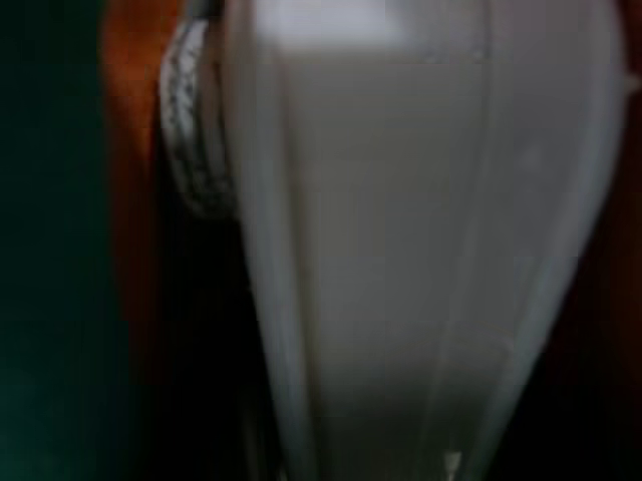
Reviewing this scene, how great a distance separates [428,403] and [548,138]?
0.048 metres

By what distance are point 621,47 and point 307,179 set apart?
5.8 cm

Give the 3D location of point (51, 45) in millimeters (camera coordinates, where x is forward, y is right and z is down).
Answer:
(58, -40, -29)

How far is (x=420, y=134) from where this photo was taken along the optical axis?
0.065m

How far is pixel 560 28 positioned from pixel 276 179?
54mm

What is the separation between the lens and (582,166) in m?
0.068

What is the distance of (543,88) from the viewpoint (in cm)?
6.5

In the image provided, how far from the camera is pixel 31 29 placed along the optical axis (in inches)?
2.34

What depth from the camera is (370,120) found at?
0.217ft

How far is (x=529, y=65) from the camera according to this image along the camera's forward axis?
0.211 ft

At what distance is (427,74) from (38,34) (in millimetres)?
60

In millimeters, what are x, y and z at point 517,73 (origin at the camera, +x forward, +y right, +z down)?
(64, 32, -28)

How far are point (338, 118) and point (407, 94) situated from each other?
1.2 centimetres

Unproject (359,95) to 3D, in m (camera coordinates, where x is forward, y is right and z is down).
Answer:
(0.065, 0.006, -0.024)

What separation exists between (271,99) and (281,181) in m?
0.013

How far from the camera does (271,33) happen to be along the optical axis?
0.062m

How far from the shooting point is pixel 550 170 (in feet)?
0.221

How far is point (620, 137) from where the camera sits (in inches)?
2.74
